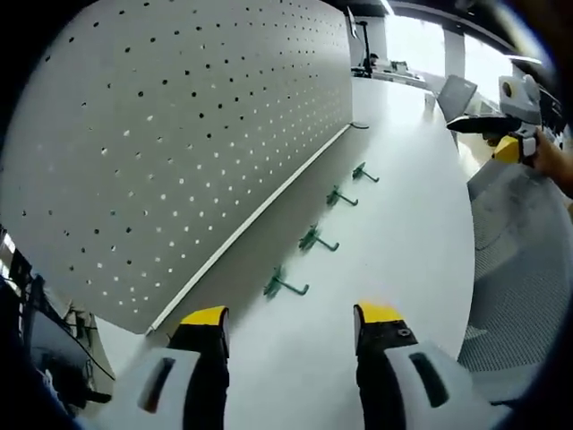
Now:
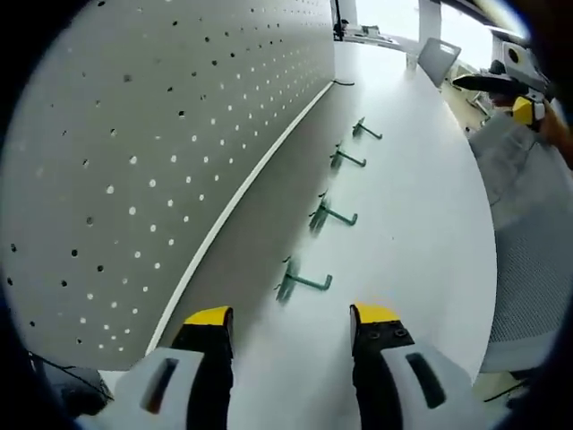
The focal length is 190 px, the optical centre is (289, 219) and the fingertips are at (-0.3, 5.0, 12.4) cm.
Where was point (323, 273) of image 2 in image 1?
[303, 282]
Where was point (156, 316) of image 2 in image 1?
[159, 308]
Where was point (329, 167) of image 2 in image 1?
[324, 204]
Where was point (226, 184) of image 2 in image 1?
[229, 222]
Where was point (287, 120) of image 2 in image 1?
[292, 168]
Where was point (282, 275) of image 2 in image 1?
[271, 277]
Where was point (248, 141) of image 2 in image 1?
[253, 187]
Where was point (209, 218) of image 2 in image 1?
[212, 245]
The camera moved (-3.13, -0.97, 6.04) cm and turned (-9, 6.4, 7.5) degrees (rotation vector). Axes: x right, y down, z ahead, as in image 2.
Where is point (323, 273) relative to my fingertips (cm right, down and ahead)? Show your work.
Match in image 1: (303, 282)
Lens distortion: small
With the camera's turn undone = (303, 282) rotated by (9, -6.4, -7.5) degrees = (288, 249)
Parallax in x = 288 − 323 = -35 px
Pixels from centre = 288 − 289 = -1 px
Depth = (focal length × move right − pixels from centre × move ahead) / parallax = (190 × (-3.13) − (-1) × 6.04) / (-35) = (-594.7 − (-6.04)) / (-35) = -588.66 / (-35) = 16.8 cm
Right of the camera ≈ 3.2 cm
Down from the camera ≈ 5.0 cm
From the fingertips = (right, down, depth) − fingertips = (3.2, 5.0, 16.8) − (-0.3, 5.0, 12.4) = (3.5, 0.0, 4.4) cm
Would closing now pinch that exact spot? no
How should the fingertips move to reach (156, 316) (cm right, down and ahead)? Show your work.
Match in image 1: (159, 308)
Lens distortion: too large to triangulate
Depth by eye ≈ 13.8 cm
Right of the camera ≈ -13.5 cm
Down from the camera ≈ 9.9 cm
From the fingertips = (right, down, depth) − fingertips = (-13.5, 9.9, 13.8) − (-0.3, 5.0, 12.4) = (-13.2, 4.9, 1.4) cm
Would closing now pinch that exact spot? no
